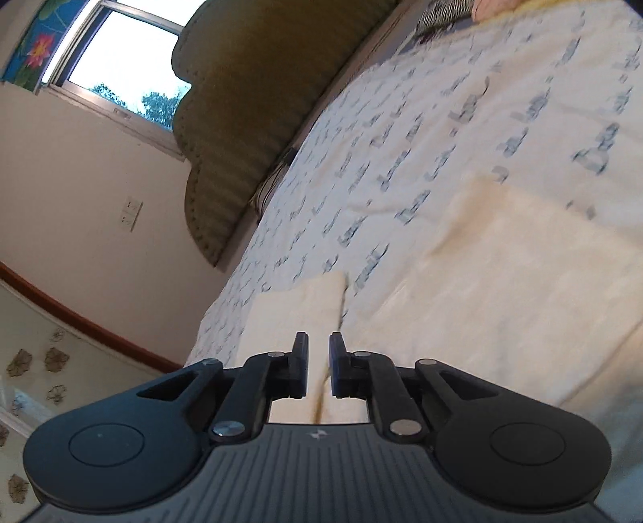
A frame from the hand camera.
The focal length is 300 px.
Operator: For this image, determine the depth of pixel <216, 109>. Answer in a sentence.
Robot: The image puts pixel <216, 109> at a depth of 45.6 in.
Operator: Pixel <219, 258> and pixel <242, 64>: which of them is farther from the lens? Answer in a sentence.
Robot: Comparing how far pixel <219, 258> and pixel <242, 64> are from the camera, the farther is pixel <219, 258>.
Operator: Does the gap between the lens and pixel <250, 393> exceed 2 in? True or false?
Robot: true
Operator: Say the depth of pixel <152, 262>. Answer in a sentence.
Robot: The image puts pixel <152, 262> at a depth of 55.5 in.
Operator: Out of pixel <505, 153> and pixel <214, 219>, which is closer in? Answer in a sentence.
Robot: Between pixel <505, 153> and pixel <214, 219>, the one closer to the camera is pixel <505, 153>.
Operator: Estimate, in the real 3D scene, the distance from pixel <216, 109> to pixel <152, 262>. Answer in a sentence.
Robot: The distance of pixel <216, 109> from pixel <152, 262> is about 33.1 in.
